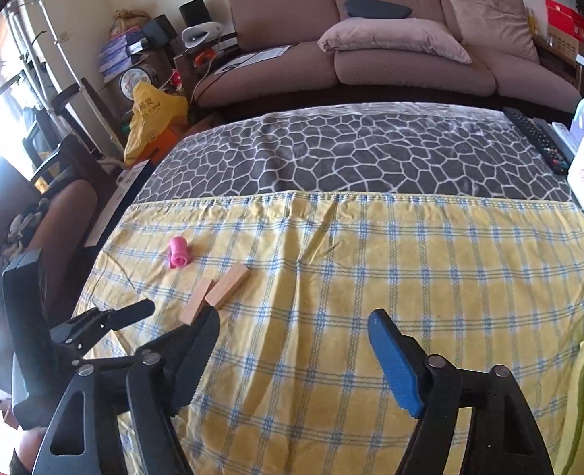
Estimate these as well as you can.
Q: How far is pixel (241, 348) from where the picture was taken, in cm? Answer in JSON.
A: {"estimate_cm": 19}
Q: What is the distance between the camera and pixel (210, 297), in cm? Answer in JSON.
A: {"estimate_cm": 22}
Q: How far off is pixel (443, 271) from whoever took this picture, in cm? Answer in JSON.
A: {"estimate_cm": 19}
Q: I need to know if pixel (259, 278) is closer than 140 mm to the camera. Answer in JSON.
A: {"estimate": false}
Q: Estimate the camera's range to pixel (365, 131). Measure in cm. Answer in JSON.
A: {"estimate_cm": 34}
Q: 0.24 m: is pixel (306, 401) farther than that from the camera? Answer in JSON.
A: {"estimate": false}
